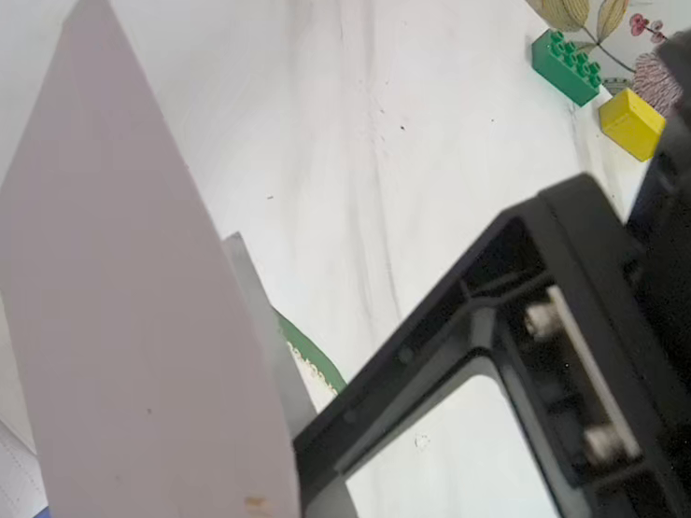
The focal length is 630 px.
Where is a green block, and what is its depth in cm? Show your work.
Location: (562, 63)
Edges: (535, 41), (596, 92)
Span in pixels = sqrt((596 - 535)^2 + (92 - 41)^2) = 80 px
Actual span: about 7.1 cm
Distance from the camera = focal length * actual span / span in pixels = 630 * 7.1 / 80 = 55.9 cm
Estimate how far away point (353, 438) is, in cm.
11.9
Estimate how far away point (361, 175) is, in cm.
38.1
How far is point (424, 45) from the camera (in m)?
0.466
